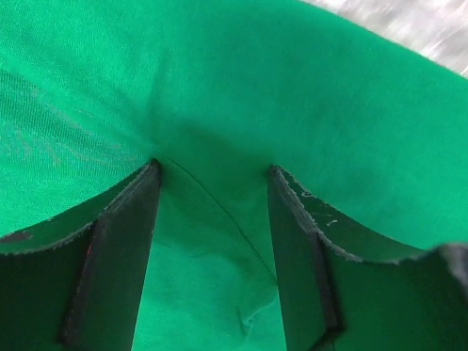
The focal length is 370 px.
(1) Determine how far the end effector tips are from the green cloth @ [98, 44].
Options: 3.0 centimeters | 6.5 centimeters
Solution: 6.5 centimeters
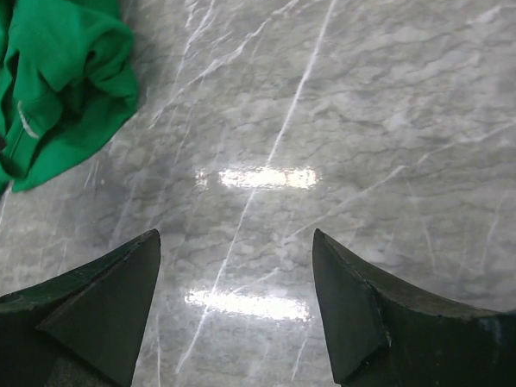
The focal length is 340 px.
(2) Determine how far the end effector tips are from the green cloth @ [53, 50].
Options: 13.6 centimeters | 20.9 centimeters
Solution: 20.9 centimeters
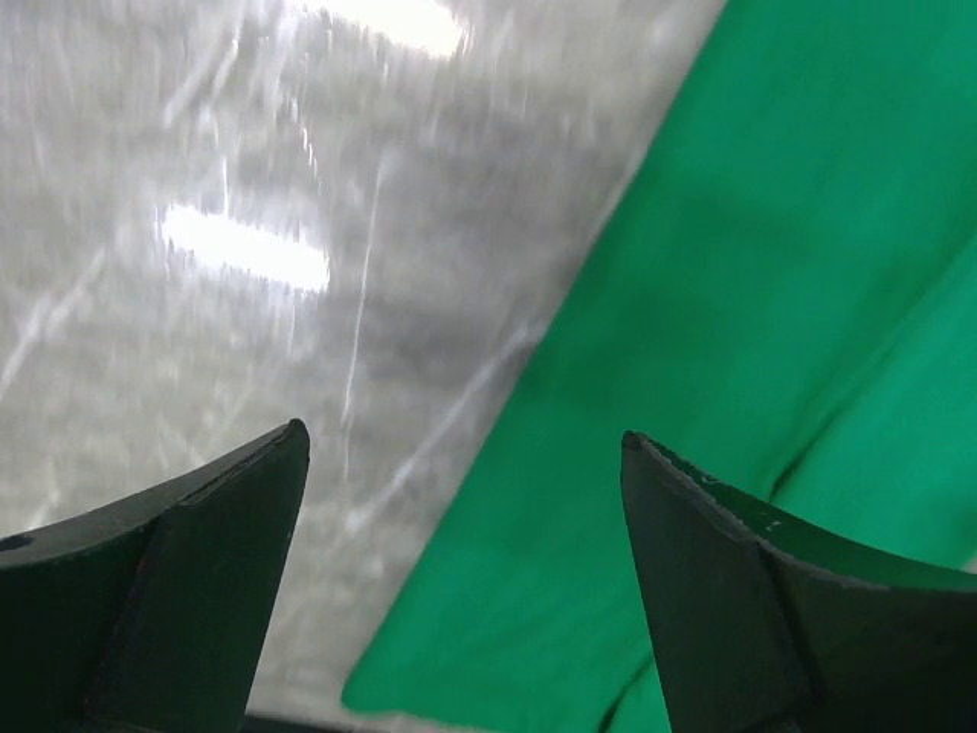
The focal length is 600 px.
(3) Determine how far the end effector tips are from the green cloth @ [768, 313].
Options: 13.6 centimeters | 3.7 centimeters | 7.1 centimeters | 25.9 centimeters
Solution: 13.6 centimeters
